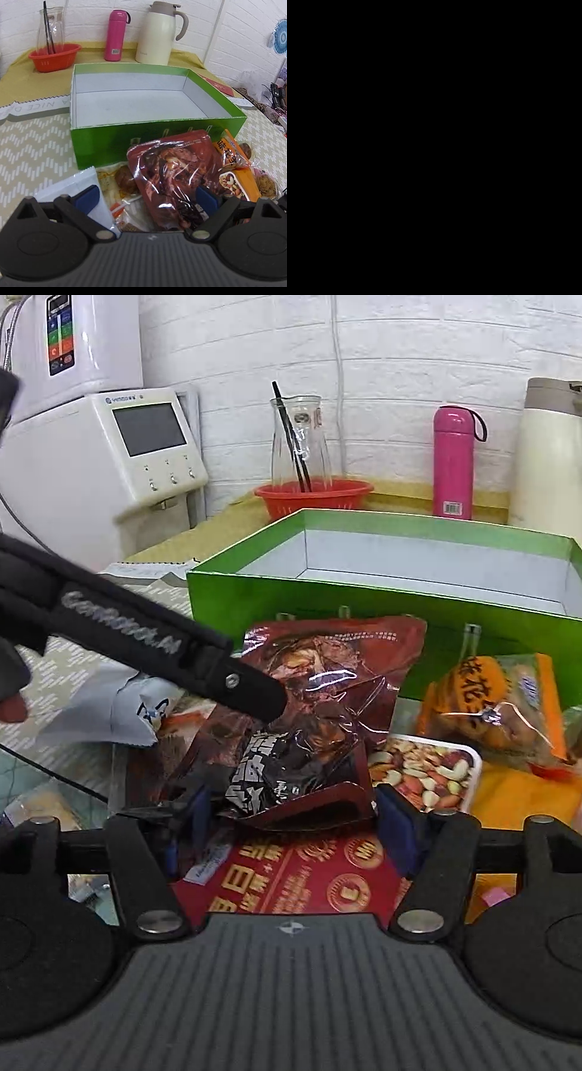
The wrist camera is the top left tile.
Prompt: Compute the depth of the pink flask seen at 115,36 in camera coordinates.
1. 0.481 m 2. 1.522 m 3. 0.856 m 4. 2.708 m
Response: 1.

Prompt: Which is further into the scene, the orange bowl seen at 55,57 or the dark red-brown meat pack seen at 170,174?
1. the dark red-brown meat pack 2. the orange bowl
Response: 2.

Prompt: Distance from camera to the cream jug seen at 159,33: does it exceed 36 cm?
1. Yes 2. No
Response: 1.

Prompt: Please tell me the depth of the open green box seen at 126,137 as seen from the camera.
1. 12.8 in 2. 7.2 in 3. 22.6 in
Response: 2.

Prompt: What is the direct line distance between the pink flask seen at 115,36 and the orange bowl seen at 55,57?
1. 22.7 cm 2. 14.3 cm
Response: 1.

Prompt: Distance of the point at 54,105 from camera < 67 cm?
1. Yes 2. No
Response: 1.

